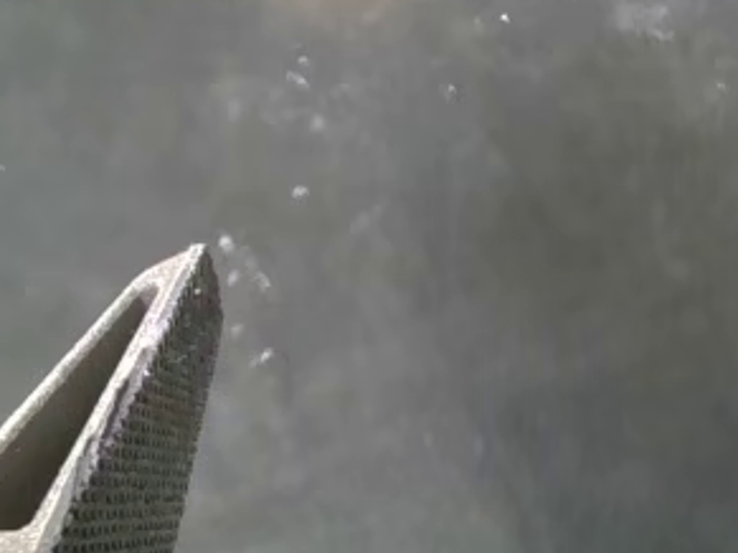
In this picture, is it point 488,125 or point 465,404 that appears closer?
point 465,404

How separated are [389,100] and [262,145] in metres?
0.066

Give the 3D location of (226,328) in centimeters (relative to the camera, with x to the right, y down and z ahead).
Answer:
(-6.4, 2.4, 38.6)

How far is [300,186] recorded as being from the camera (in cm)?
40.0

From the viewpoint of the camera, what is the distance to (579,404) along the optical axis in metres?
0.342

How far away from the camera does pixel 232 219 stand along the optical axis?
0.403 m

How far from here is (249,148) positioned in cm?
41.2

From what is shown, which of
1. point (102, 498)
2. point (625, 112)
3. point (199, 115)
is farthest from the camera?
point (199, 115)

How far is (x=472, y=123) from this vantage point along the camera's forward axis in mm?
391

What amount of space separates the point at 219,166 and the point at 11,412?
0.492 feet

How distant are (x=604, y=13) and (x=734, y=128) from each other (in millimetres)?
86

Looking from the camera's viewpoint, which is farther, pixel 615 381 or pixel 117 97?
pixel 117 97

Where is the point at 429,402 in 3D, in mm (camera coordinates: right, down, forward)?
(27, 55, 356)

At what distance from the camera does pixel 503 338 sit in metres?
0.358

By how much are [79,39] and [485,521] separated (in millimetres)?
322

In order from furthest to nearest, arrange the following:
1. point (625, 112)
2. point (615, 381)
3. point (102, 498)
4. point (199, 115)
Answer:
point (199, 115) > point (625, 112) > point (615, 381) > point (102, 498)

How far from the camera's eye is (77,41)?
0.449 m

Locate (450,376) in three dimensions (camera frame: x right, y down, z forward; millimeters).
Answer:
(36, 44, 358)

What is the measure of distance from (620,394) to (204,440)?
18.4cm

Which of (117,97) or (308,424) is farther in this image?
(117,97)

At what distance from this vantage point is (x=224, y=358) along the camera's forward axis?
0.383m

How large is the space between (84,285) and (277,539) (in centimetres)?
15.4

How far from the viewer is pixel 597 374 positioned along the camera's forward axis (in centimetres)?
34.5
